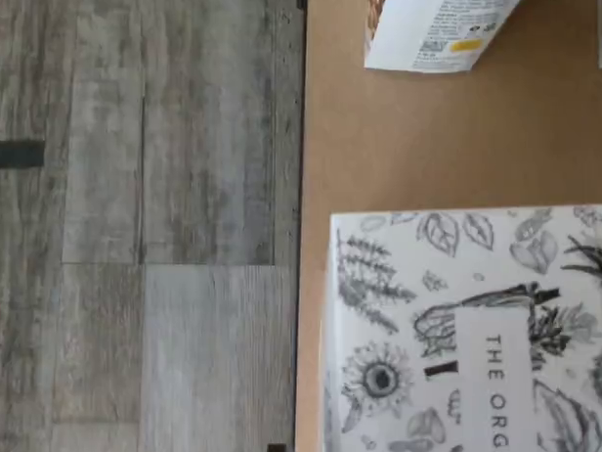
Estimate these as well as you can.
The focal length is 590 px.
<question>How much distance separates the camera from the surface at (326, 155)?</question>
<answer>Approx. 316 millimetres.</answer>
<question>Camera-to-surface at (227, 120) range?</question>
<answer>Approx. 395 millimetres.</answer>
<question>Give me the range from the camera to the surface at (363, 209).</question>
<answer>Approx. 312 millimetres.</answer>
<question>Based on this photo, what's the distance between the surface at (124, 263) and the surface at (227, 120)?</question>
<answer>Approx. 115 millimetres.</answer>
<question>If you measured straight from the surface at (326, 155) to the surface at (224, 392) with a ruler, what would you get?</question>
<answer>Approx. 164 millimetres.</answer>
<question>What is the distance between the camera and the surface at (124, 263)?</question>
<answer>Approx. 380 millimetres.</answer>
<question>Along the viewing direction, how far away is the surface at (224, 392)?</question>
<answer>Approx. 369 millimetres.</answer>
